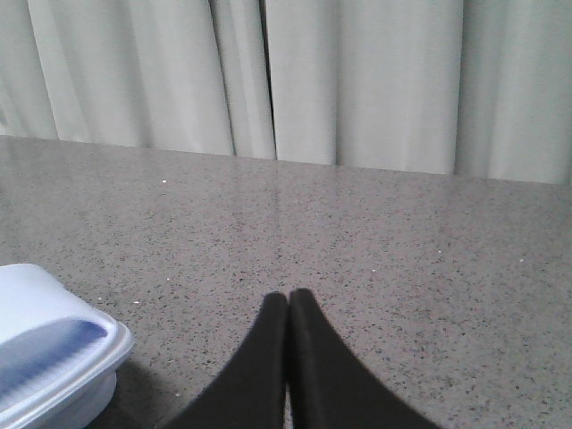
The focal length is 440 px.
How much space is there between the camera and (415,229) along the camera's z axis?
477 millimetres

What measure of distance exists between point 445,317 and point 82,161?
611 millimetres

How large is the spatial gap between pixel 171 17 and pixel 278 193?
0.32m

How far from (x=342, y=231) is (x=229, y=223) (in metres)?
0.13

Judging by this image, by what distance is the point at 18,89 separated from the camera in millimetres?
799

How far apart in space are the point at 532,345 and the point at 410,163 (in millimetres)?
337

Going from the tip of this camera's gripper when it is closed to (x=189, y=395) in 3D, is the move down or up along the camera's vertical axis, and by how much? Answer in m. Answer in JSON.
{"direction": "down", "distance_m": 0.095}

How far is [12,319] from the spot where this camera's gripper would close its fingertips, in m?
0.19

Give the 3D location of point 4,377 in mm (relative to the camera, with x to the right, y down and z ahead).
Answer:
(-135, 82, 209)

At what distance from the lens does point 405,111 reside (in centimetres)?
59.4

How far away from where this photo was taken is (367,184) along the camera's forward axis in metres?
0.59

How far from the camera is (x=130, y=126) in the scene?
2.502 ft

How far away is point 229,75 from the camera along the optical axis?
66.9 centimetres

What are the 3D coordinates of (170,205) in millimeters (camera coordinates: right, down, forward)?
(-152, 0, 560)

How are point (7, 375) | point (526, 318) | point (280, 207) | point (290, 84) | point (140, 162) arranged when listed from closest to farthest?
point (7, 375) → point (526, 318) → point (280, 207) → point (290, 84) → point (140, 162)

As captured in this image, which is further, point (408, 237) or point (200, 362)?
point (408, 237)

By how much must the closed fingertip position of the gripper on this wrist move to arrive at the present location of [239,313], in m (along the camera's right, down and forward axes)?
(-0.043, 0.058, 0.248)

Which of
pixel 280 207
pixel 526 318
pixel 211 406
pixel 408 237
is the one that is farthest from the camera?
pixel 280 207

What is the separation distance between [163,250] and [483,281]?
0.31m

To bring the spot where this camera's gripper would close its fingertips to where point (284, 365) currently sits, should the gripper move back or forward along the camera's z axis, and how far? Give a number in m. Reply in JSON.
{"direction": "back", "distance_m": 0.035}

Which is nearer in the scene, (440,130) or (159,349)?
(159,349)

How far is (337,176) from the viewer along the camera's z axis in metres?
0.62

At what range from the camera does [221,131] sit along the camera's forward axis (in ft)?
2.31

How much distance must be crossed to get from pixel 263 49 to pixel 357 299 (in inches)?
15.99

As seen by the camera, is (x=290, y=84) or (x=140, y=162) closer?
(x=290, y=84)

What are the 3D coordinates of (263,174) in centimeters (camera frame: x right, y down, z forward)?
(-3.8, -4.4, 63.5)

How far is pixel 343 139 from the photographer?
25.82 inches
